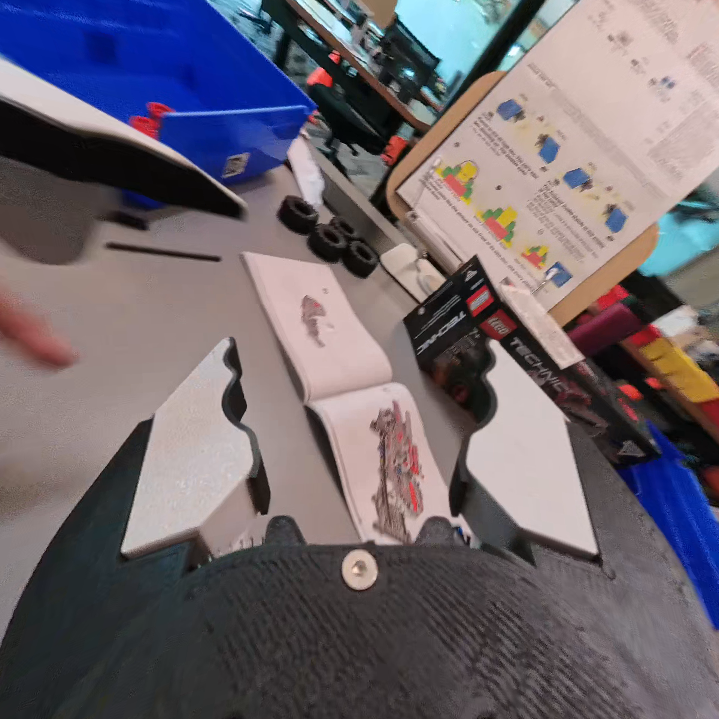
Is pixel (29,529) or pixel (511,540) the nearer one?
The nearer one is pixel (511,540).
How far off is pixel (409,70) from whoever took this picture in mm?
The camera is 1918 mm from pixel (409,70).
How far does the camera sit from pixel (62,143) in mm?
I'd say 81 mm.
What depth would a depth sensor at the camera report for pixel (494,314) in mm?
Looks like 347 mm.
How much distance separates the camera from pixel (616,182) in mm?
The camera is 405 mm from pixel (616,182).
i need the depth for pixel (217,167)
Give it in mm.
Pixel (217,167) sits about 348 mm away.
